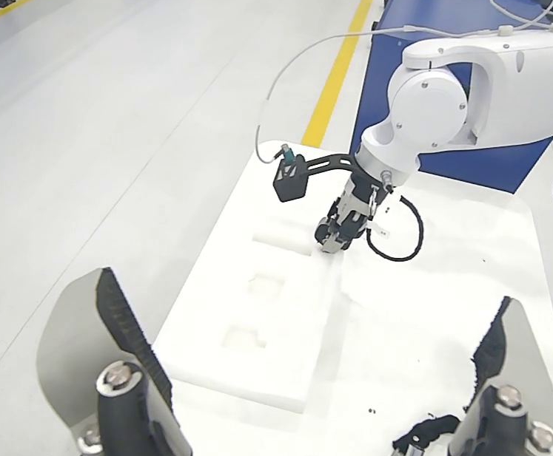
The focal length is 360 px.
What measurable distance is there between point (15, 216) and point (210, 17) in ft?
6.88

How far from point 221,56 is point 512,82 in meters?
2.36

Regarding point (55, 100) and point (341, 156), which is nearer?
point (341, 156)

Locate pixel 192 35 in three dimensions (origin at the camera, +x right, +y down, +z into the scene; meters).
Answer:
(-0.556, -1.288, 2.623)

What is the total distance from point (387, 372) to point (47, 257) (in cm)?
131.8

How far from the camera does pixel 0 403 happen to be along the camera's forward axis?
982mm

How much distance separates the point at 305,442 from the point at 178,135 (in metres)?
1.70

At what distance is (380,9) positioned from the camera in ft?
10.27

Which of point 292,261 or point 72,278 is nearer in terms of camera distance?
point 292,261

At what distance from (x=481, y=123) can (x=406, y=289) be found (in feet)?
0.93

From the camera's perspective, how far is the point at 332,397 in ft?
1.43

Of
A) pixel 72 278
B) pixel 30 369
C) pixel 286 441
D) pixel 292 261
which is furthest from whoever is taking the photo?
pixel 72 278

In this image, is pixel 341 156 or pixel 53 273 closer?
pixel 341 156

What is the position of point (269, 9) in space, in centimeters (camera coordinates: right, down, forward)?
(-4.4, -169.1, 299.1)

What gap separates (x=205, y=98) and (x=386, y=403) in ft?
6.49

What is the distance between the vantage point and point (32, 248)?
136.6 centimetres

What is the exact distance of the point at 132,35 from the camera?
259.3cm

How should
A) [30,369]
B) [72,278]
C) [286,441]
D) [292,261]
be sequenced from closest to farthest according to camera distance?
1. [286,441]
2. [292,261]
3. [30,369]
4. [72,278]

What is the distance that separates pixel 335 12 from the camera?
119.40 inches

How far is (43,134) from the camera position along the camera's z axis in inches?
72.16

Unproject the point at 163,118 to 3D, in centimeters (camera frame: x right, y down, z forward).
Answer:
(-56.7, -55.0, 195.4)

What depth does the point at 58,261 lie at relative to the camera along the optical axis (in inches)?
52.31

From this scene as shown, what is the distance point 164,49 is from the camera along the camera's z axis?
247.4 cm
